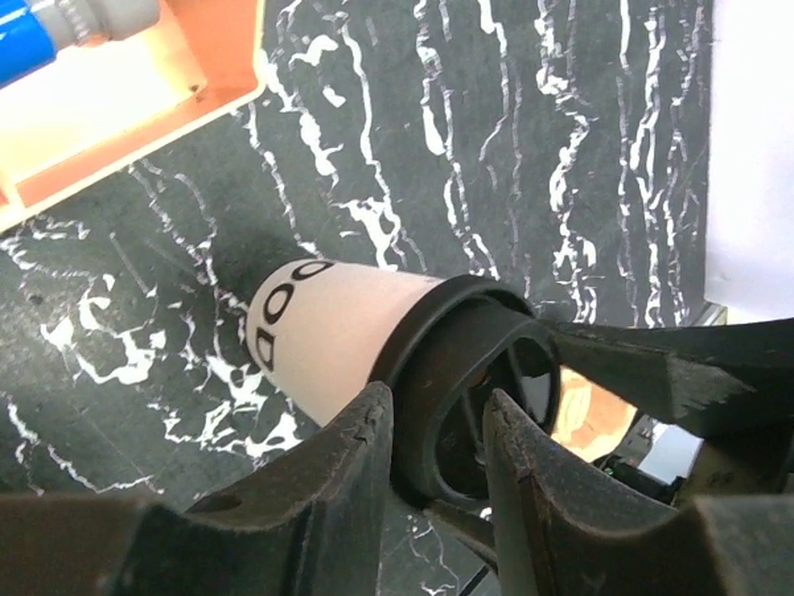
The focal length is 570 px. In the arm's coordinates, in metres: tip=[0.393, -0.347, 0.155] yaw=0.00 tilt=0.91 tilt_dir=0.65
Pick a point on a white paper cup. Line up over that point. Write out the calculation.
White paper cup: pixel (328, 309)
Going straight down, the gripper lands at: (204, 280)
Gap right in the image ≈ 0.016 m
Gap up in the image ≈ 0.000 m
Image right, in the arm's axes = (cos(yaw), sin(yaw)) = (cos(0.00), sin(0.00)) = (1.000, 0.000)
Image up, in the arm's axes = (-sin(yaw), cos(yaw)) = (0.000, 1.000)
Move = gap right × image right + gap up × image up = 0.016 × (1.000, 0.000) + 0.000 × (0.000, 1.000) = (0.016, 0.000) m
Goal = tip + move = (0.393, -0.347) + (0.016, 0.000) = (0.409, -0.347) m
Length of the move = √(0.016² + 0.000²) = 0.016 m
Lined up before the move (within 0.02 m)? 0.016 < 0.02, so yes
